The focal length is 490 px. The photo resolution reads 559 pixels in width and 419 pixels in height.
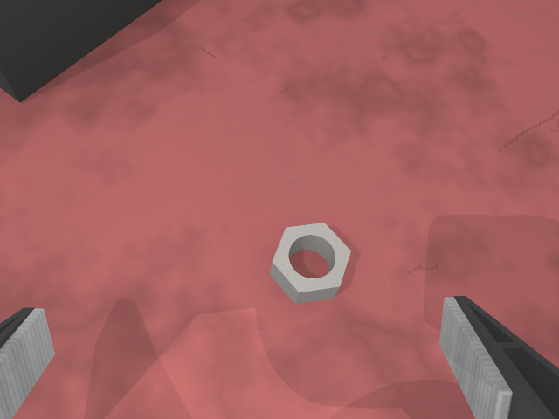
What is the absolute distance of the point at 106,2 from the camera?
0.167 m

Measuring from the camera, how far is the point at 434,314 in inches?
5.49

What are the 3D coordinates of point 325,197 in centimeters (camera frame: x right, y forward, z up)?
(1.5, 15.5, 0.4)

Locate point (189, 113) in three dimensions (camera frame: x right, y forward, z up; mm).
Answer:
(-31, 166, 33)

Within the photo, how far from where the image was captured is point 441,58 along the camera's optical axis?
18.8 centimetres

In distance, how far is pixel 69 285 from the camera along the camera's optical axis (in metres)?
0.135

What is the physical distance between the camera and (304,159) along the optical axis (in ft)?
0.529

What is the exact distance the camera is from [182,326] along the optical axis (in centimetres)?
13.2

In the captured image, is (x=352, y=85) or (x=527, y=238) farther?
(x=352, y=85)

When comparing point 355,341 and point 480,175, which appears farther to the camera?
point 480,175

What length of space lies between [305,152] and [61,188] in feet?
0.252

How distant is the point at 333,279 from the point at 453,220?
49 millimetres

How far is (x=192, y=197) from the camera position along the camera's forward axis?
0.151 metres

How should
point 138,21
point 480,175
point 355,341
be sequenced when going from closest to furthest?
1. point 355,341
2. point 480,175
3. point 138,21

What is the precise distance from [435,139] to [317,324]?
79mm

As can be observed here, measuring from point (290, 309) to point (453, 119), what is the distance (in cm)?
9.2

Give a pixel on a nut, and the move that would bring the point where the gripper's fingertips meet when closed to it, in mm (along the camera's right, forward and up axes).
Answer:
[317,243], offset (19, 34, 16)

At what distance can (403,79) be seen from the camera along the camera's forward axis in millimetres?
181
